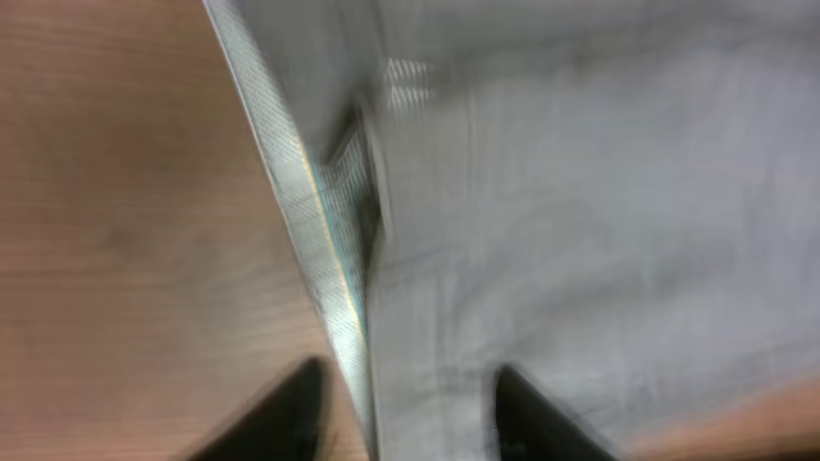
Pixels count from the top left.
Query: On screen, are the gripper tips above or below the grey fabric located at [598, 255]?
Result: below
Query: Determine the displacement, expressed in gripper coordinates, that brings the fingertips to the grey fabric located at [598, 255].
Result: 11.3cm to the right, 5.0cm down and 14.7cm forward
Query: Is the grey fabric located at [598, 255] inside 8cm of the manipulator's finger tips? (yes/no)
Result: no
